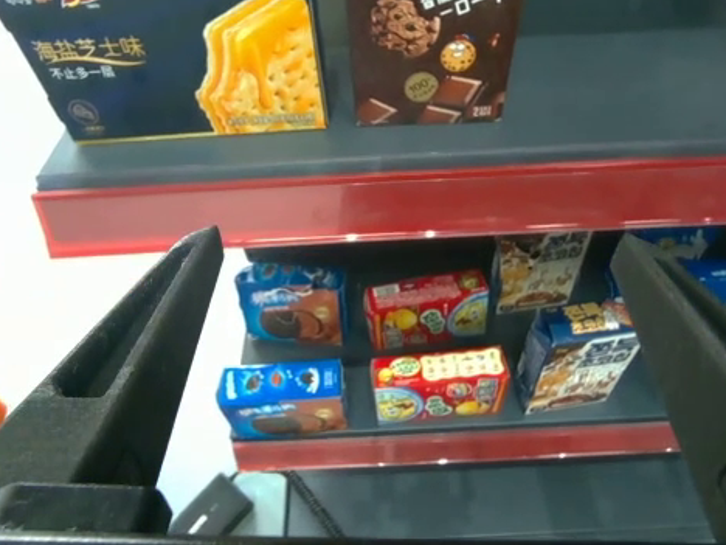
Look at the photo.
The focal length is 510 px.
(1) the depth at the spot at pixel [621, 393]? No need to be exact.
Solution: 57 centimeters.
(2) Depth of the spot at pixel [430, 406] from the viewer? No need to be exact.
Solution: 55 centimeters.
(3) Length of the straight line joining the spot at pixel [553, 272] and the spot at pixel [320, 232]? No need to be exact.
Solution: 41 centimeters.
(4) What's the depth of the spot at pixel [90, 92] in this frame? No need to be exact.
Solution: 27 centimeters.
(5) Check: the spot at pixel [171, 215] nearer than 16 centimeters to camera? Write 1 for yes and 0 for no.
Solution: 0
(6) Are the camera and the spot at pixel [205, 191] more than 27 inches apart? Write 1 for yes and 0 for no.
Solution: 0
